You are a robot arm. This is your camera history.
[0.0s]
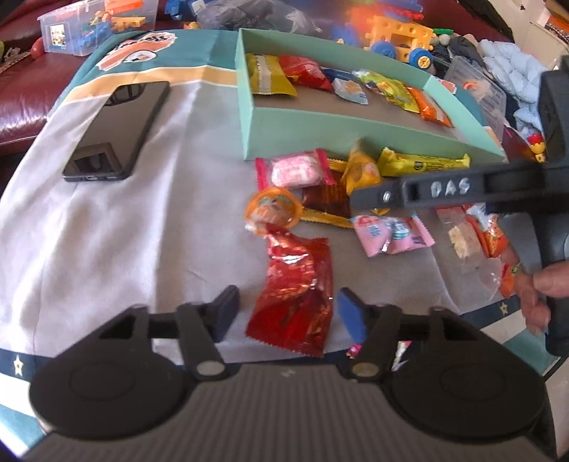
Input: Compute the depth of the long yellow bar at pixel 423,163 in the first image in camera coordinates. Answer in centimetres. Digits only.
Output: 25.1
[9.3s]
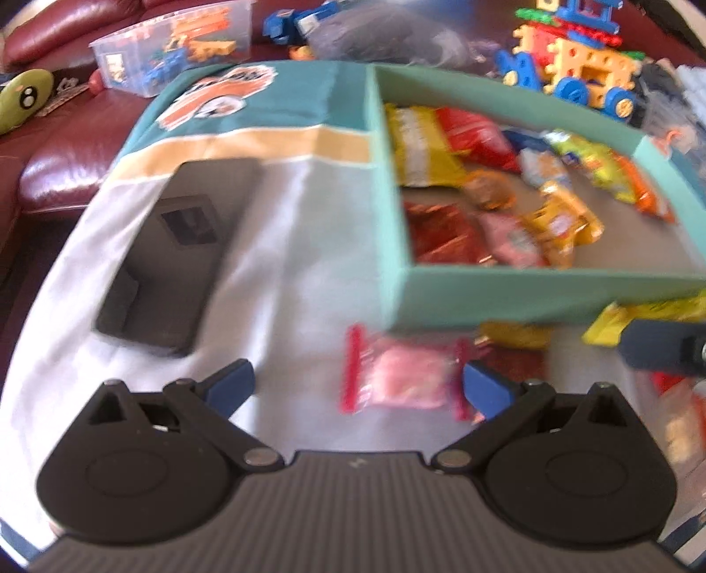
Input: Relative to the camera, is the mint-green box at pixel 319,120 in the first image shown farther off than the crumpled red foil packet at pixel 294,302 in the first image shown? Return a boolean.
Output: true
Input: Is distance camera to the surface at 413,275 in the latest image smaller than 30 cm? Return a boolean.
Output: true
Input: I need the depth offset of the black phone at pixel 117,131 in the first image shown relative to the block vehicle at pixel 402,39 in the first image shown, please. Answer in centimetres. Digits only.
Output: -29.8
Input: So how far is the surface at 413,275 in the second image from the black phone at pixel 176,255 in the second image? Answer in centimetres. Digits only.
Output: 14.8
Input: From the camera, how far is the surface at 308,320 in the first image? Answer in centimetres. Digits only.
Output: 15.4
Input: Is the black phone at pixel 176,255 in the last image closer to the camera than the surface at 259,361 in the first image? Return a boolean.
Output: false
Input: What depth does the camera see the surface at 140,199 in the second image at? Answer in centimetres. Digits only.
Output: 22.8
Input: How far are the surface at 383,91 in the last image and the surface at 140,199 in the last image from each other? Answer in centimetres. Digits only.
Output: 24.1
